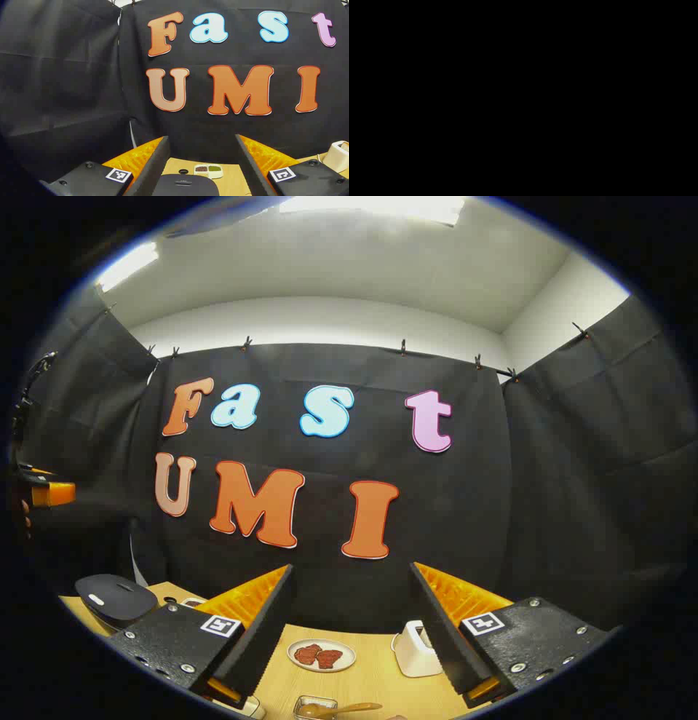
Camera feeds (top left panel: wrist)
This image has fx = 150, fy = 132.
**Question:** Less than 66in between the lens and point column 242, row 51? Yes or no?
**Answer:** Yes

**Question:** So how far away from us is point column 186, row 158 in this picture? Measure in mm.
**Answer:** Around 911mm

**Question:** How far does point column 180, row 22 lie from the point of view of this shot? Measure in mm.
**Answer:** Around 854mm

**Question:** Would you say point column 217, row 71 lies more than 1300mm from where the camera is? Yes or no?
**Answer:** No

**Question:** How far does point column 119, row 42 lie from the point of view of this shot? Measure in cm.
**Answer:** Around 112.7cm

